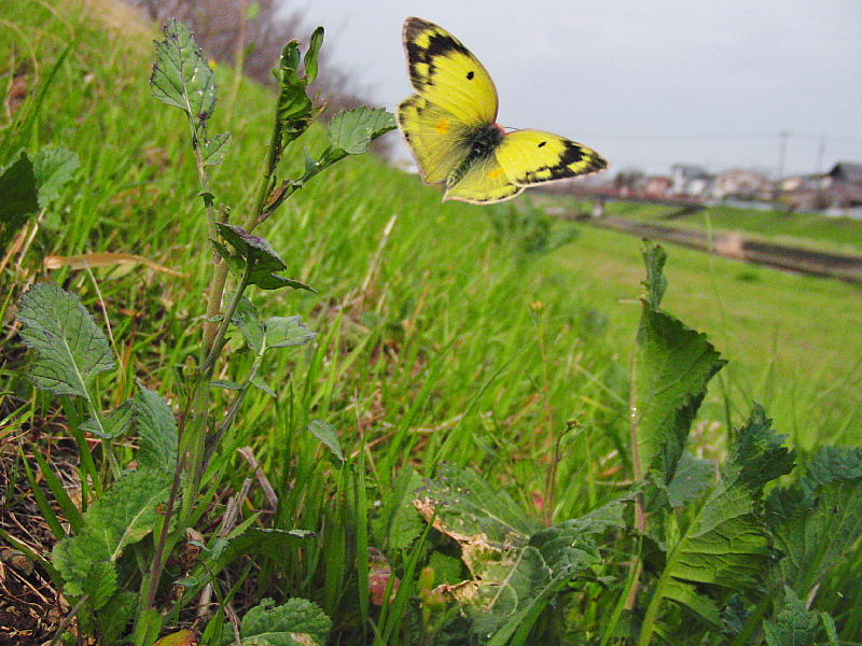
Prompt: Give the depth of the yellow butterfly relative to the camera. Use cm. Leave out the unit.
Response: 20.3

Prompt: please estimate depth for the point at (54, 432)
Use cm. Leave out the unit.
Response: 20.1

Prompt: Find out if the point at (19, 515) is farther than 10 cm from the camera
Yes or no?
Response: Yes

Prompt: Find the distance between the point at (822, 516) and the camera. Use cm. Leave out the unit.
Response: 18.7

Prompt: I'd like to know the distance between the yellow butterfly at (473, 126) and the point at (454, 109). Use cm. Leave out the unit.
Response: 0.8

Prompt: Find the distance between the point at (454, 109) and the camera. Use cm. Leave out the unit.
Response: 19.7

